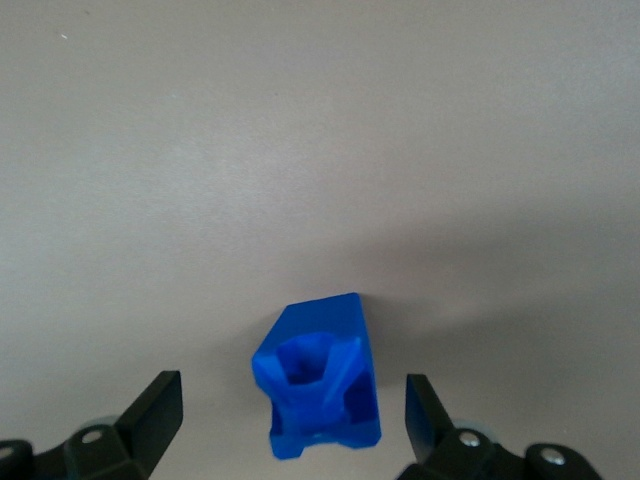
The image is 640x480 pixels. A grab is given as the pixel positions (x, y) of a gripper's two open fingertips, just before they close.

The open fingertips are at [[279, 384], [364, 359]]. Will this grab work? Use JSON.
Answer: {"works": false, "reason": "finger_hits_object"}

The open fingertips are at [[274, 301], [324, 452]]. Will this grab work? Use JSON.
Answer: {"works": true}

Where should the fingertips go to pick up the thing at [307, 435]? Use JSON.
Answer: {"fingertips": [[248, 388], [398, 354]]}

